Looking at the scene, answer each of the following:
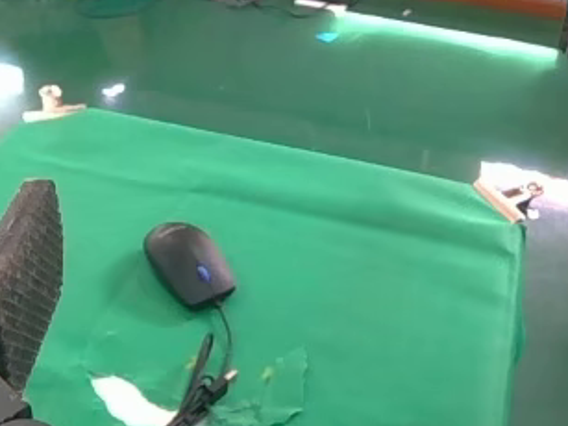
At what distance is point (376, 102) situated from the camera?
8.652ft

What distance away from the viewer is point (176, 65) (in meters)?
2.798

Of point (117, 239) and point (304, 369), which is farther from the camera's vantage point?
point (117, 239)

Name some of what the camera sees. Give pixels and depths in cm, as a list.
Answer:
- mouse (187, 263): 72.3 cm

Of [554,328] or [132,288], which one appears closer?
[132,288]

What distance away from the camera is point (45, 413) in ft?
2.041

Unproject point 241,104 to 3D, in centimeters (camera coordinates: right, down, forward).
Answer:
(-13.9, -35.3, 260.0)

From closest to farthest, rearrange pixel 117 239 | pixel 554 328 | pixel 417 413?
pixel 417 413
pixel 117 239
pixel 554 328

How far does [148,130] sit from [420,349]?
42.9 centimetres

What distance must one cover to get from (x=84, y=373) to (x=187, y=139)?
353 mm

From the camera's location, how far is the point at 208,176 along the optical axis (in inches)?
34.55

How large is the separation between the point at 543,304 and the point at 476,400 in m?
1.357

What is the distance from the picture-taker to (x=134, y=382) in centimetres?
65.3

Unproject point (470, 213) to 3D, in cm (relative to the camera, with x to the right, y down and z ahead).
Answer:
(19.6, 0.0, 85.1)

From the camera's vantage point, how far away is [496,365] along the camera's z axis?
0.687 meters

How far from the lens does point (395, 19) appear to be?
3.154 metres

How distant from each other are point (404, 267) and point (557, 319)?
49.26 inches

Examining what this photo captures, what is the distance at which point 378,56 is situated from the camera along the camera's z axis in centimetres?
289.5
